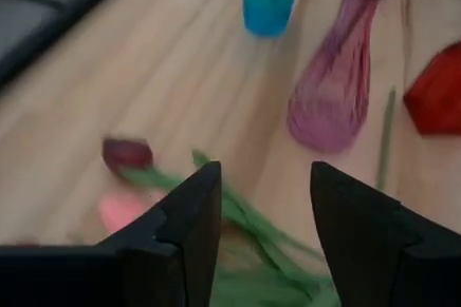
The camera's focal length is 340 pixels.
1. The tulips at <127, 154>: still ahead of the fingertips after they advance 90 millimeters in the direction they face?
yes
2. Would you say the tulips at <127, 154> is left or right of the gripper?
left
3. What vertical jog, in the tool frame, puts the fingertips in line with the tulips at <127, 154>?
64 millimeters down
